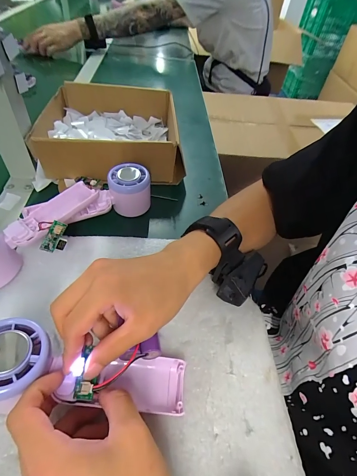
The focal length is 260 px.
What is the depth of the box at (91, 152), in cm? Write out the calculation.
Edges: (27, 135), (179, 138)
Actual size ~ 26.9 cm
Apparent size = sqrt((179 - 27)**2 + (138 - 135)**2) = 152 px
Depth = focal length * actual size / apparent size = 260 * 26.9 / 152 = 46.0 cm
